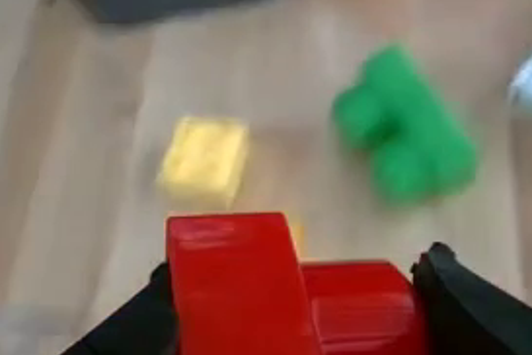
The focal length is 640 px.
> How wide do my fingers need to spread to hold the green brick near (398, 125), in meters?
About 0.035 m
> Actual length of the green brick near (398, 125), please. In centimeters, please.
About 6.0 cm
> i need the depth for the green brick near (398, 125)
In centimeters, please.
About 26.5 cm
